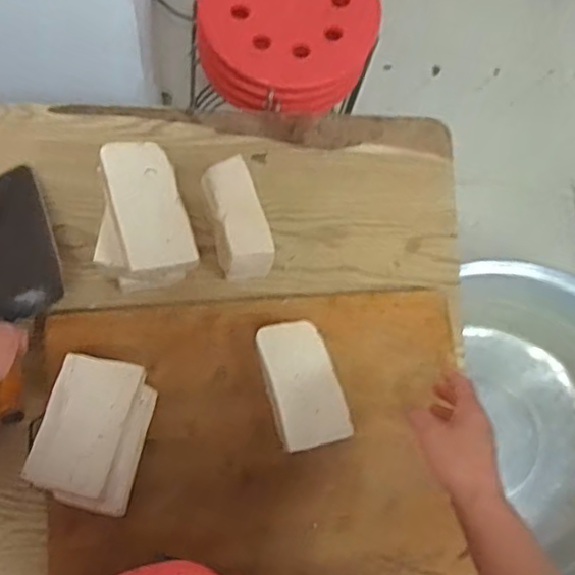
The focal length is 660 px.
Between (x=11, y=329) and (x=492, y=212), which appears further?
(x=492, y=212)

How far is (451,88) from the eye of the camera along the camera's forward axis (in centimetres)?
179.3

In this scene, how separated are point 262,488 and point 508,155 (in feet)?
4.48

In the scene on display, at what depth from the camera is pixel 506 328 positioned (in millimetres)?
1160

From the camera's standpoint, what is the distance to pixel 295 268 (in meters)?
0.80

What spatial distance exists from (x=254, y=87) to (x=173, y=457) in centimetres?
69.0

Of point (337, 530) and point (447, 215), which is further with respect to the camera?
point (447, 215)

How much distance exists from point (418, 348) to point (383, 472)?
14.3 cm

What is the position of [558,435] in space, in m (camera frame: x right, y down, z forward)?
(0.422, 0.236, 1.071)

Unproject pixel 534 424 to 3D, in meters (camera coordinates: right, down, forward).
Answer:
(0.387, 0.219, 1.074)

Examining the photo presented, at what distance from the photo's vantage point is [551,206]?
177.2cm

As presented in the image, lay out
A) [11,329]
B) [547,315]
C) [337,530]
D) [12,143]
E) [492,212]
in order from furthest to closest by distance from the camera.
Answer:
[492,212] > [547,315] > [12,143] > [337,530] > [11,329]

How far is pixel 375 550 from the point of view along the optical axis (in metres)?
0.70

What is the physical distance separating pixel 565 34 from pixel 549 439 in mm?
1217

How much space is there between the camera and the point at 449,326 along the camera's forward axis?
2.536 feet

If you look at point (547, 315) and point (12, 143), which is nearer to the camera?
point (12, 143)

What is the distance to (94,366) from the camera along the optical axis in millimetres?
645

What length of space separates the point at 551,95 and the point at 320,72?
90.2 centimetres

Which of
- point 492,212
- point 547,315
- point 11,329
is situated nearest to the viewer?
point 11,329

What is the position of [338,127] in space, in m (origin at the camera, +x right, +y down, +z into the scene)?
(0.062, -0.201, 0.872)

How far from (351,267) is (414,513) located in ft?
0.96

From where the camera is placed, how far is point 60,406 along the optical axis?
2.060ft

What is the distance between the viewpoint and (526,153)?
5.928ft
